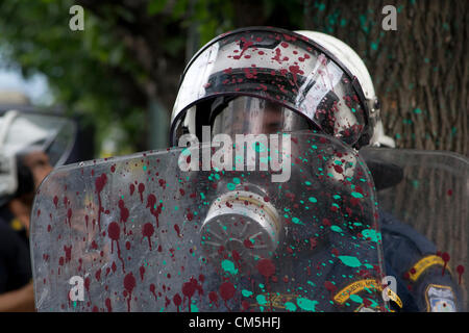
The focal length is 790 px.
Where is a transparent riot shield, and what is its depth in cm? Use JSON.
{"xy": [212, 230], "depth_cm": 105.3}
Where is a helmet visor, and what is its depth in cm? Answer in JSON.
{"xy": [273, 80], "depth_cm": 121.0}
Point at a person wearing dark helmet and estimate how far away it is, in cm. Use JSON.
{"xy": [316, 106], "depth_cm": 121.2}
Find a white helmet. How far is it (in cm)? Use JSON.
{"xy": [360, 76], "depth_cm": 132.8}
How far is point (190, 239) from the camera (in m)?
1.07
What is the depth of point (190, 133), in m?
1.32
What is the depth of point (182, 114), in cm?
130.0
